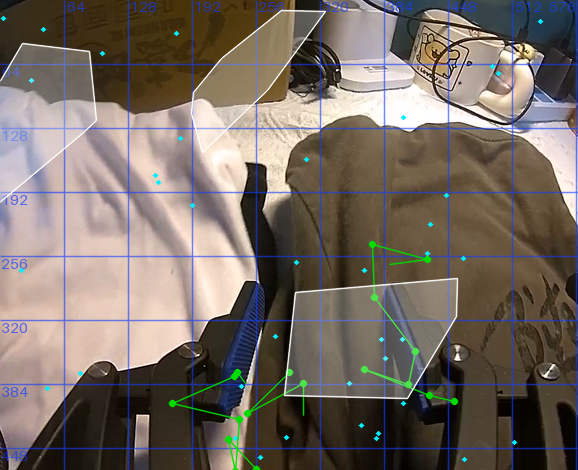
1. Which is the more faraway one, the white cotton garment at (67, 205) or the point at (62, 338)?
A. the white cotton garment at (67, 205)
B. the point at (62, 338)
A
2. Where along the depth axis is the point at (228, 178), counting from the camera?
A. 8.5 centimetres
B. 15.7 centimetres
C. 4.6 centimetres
B
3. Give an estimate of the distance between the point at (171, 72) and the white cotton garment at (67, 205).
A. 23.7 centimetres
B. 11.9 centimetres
B
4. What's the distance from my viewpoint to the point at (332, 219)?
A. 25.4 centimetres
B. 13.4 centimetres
B
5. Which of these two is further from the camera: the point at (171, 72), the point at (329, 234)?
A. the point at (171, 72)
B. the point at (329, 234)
A
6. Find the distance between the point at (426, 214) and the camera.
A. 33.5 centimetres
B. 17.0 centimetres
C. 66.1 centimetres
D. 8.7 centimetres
B
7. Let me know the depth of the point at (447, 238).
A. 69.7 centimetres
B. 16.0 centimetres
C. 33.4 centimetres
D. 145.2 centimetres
B
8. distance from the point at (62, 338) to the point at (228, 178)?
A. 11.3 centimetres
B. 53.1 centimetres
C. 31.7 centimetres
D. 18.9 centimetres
A
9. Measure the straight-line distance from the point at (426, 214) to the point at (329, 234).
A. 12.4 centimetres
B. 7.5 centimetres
B
